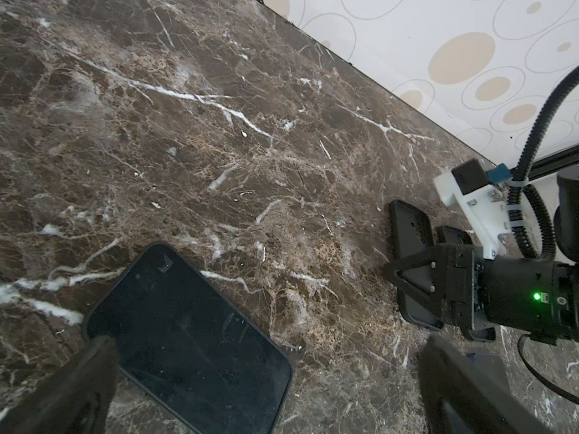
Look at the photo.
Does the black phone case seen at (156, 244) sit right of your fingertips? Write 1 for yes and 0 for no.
0
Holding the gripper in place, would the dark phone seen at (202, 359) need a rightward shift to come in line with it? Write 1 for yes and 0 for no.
1
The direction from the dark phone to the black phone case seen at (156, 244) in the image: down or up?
up
